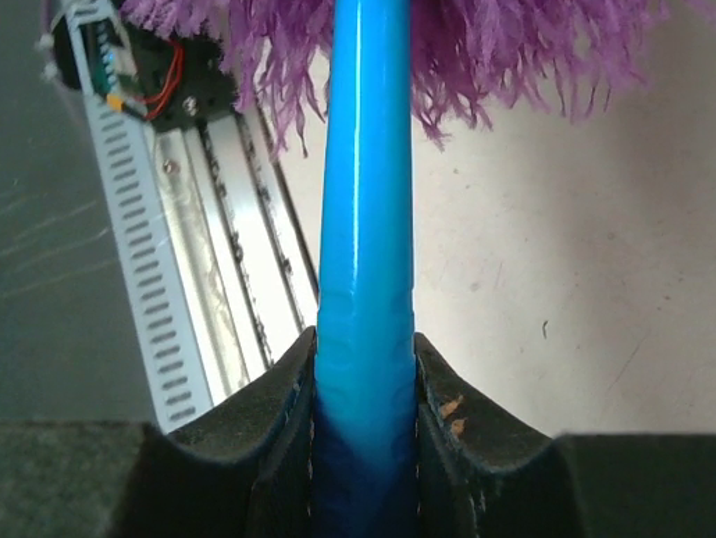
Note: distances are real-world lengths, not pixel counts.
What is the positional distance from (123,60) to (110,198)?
0.375ft

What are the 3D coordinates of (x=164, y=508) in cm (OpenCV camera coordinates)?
(-1.6, 1.9, 4.4)

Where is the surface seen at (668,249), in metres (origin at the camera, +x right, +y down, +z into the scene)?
(0.213, -0.013, 0.370)

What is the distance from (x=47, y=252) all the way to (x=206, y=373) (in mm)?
154

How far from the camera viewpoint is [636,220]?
0.377 meters

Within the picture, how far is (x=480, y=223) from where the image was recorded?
38.8cm

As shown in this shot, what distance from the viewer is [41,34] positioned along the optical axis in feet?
1.506

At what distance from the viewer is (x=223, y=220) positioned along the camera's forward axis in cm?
40.6

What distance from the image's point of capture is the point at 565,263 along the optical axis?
1.230ft

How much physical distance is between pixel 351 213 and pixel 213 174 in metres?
0.329

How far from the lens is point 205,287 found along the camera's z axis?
0.394m

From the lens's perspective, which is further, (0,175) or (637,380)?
(0,175)

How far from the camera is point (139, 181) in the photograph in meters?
0.418

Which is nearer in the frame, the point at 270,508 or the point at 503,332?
the point at 270,508

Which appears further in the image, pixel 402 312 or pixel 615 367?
pixel 615 367

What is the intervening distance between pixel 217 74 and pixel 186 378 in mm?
230

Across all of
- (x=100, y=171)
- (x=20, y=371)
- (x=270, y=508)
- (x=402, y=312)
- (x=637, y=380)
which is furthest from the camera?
(x=100, y=171)

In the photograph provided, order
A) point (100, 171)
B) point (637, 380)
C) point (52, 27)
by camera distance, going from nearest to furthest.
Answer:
point (637, 380) → point (100, 171) → point (52, 27)

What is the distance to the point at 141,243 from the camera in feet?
1.332

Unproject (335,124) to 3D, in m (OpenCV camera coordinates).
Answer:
(-0.005, -0.031, 0.120)

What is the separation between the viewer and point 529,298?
372 millimetres

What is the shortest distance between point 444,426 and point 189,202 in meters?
0.363

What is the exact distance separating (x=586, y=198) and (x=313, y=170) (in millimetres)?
197
